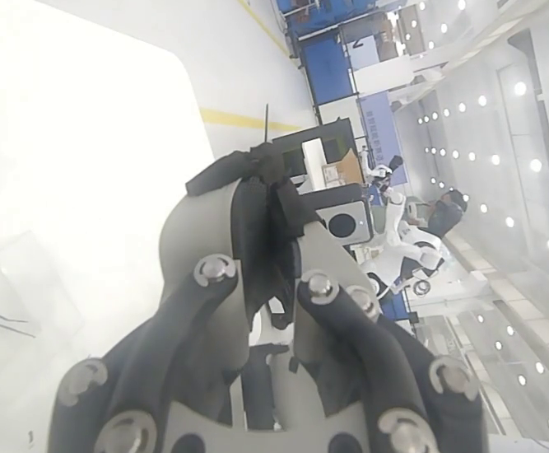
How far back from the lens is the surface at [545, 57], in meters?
5.18 m.

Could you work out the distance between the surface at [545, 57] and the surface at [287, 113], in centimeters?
397 cm.

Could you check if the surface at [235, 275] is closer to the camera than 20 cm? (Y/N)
Y.

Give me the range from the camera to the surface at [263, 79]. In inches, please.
158 in.

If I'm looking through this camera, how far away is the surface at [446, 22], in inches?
249 in.

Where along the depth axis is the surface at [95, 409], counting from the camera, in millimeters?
73 mm.

